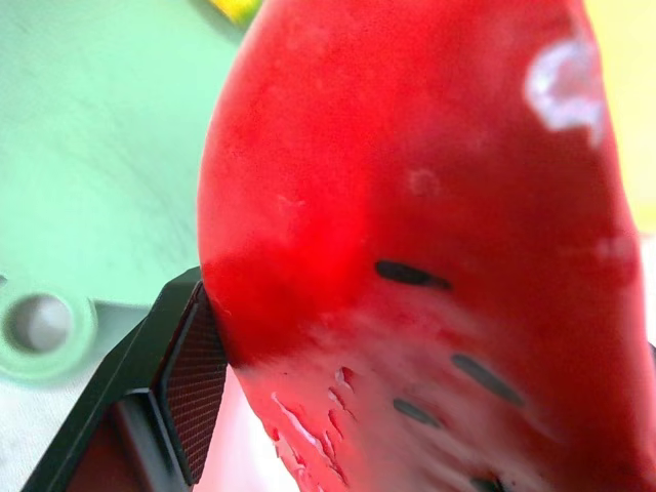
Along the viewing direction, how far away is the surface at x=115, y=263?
14.8 centimeters

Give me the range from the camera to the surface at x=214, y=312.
7.6 centimeters

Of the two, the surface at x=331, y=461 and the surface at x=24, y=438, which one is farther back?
the surface at x=24, y=438

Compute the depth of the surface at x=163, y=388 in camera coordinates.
6.0 centimeters

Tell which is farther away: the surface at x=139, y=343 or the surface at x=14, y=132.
the surface at x=14, y=132

